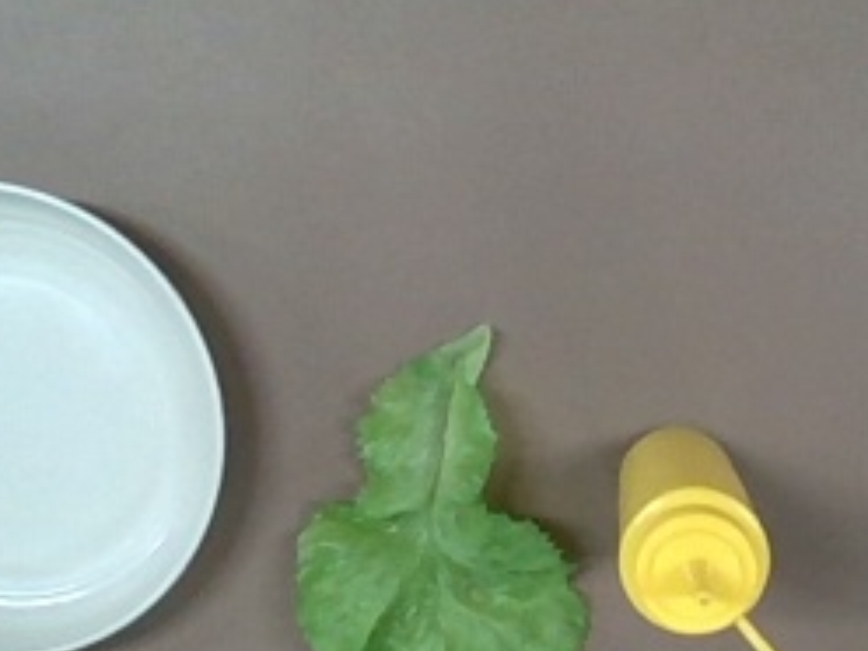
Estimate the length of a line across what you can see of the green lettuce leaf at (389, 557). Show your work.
True span ≈ 9.3 cm
Edge pixels: (298, 589), (510, 515)
Apparent span = √((510 − 298)² + (589 − 515)²) = 225 px
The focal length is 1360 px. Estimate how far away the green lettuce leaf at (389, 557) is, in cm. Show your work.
Depth = focal length × true span / apparent span = 1360 × 9.3 / 225 = 56.2 cm
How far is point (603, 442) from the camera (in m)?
0.565
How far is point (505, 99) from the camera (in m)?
0.545
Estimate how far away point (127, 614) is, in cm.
56.0
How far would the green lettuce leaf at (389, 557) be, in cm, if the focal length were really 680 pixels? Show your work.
Depth = focal length × true span / apparent span = 680 × 9.3 / 225 = 28.1 cm
